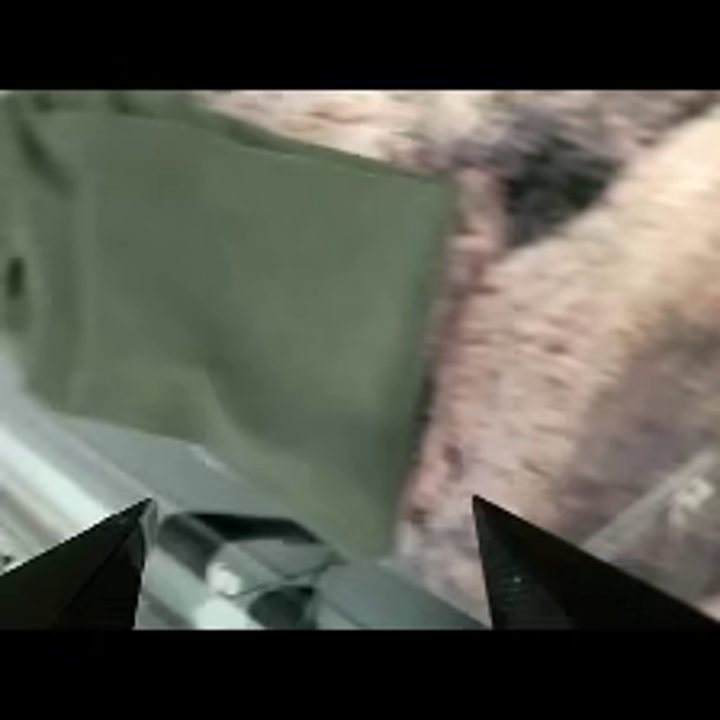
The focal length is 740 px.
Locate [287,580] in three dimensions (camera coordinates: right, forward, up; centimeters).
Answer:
(-1.4, 40.1, -9.8)

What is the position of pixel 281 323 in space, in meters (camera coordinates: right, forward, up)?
(-0.013, 0.314, 0.033)

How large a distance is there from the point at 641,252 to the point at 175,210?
202 millimetres

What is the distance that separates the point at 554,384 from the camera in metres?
0.242

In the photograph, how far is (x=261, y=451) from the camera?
346 millimetres

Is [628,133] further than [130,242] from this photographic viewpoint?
No

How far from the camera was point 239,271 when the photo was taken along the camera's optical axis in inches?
12.60

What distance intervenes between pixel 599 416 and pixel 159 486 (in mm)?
318

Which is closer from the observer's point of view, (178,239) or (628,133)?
(628,133)

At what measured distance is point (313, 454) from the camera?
0.328m

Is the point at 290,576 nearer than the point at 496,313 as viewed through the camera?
No

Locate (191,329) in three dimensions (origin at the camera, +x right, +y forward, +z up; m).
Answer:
(-0.057, 0.348, 0.033)

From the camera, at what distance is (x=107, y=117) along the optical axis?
337 millimetres

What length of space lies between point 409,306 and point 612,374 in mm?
78

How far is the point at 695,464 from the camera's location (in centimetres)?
21.4

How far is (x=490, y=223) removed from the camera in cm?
24.5

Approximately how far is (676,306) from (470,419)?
8.7 cm

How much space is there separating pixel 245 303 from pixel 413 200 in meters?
0.095

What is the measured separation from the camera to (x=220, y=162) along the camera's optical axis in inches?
12.19

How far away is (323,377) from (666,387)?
137 millimetres

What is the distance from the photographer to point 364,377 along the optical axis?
296 mm
